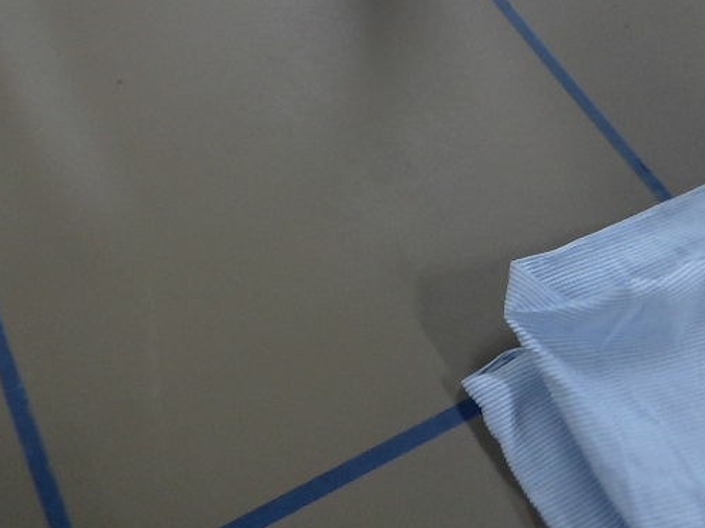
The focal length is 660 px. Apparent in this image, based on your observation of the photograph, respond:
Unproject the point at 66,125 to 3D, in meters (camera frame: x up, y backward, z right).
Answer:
(0.087, -0.408, -0.181)

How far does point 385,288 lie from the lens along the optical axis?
1.262 ft

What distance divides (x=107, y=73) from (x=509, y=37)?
27.9cm

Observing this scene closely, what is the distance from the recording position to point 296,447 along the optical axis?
1.125 feet

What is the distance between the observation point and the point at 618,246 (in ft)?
1.337

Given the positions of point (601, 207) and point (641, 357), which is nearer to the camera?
point (641, 357)

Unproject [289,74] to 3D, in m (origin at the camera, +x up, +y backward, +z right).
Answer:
(0.128, -0.441, -0.042)

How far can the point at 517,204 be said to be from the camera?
16.42 inches

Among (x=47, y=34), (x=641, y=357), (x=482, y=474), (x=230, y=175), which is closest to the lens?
(x=482, y=474)

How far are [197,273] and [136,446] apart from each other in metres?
0.099

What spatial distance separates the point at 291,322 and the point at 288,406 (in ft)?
0.153

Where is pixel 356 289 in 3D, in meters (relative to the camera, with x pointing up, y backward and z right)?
(-0.015, -0.382, 0.002)

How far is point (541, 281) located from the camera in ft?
1.287

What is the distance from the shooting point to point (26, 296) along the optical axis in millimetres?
360

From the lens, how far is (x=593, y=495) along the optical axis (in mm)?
343

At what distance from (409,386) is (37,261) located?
221 millimetres

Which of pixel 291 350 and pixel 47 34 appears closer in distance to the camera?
pixel 291 350

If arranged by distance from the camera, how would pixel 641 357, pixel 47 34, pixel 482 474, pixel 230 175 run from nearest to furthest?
pixel 482 474
pixel 641 357
pixel 230 175
pixel 47 34

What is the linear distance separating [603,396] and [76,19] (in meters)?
0.411

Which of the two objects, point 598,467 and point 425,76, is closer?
point 598,467

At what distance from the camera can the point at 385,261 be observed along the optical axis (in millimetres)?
392

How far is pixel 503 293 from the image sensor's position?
1.281 feet

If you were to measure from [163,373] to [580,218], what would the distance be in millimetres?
265
